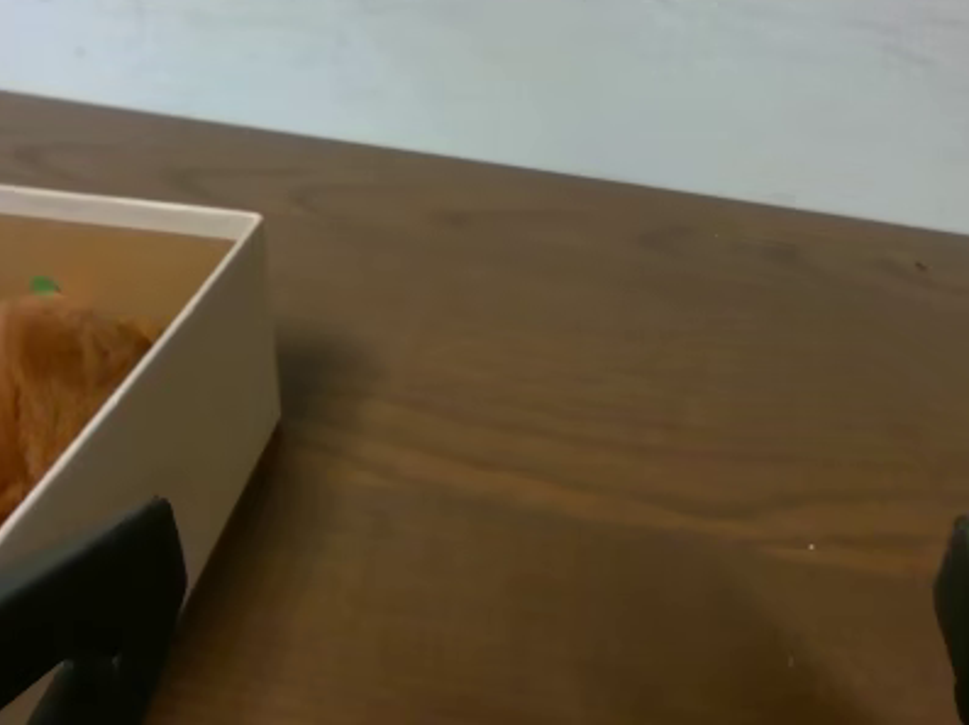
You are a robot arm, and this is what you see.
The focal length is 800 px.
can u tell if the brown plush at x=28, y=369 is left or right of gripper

Left

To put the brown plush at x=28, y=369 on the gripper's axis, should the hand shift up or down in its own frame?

Down

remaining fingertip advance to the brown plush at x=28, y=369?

12.4 centimeters

